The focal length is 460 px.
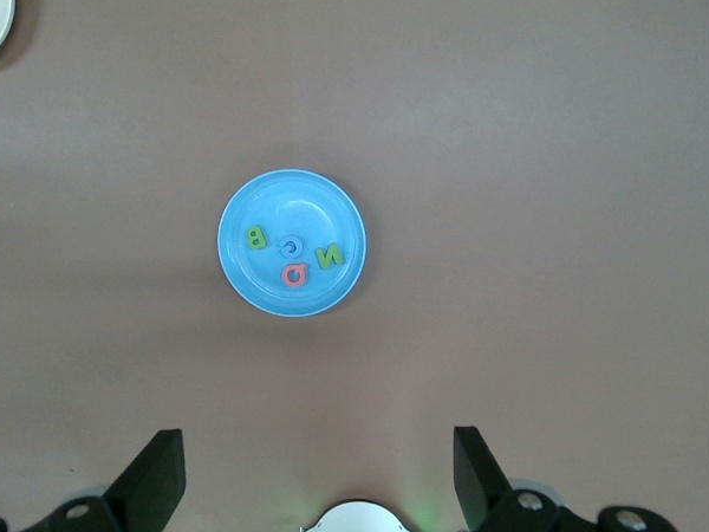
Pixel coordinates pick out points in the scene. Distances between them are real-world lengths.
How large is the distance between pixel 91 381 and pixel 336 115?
53.4 cm

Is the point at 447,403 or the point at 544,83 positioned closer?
the point at 544,83

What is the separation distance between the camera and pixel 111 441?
2.293 feet

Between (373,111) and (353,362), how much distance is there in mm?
347

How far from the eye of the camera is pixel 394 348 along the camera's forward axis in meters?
0.654

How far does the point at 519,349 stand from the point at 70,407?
2.229 ft

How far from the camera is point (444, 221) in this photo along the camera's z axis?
2.031ft

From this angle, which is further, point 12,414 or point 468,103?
point 12,414

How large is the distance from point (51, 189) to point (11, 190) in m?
0.059

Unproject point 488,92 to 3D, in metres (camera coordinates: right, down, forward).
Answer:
(0.172, -0.222, 0.587)

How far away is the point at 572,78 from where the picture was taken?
1.903 ft

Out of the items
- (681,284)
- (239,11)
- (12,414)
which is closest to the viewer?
(239,11)

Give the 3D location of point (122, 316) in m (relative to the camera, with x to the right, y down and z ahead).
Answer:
(-0.340, 0.074, 0.661)

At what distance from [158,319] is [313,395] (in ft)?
0.825

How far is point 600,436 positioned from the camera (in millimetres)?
667

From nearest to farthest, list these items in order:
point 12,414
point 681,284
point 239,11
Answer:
1. point 239,11
2. point 681,284
3. point 12,414

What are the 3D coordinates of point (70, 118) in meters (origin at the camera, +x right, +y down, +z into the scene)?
(-0.386, -0.200, 0.613)

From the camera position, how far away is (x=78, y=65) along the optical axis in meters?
0.600

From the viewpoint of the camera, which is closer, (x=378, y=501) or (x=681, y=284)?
(x=681, y=284)

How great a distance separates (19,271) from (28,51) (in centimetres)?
30.3

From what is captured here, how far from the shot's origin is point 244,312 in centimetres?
65.3

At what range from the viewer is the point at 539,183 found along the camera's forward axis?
0.605 meters

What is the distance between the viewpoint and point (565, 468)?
678mm
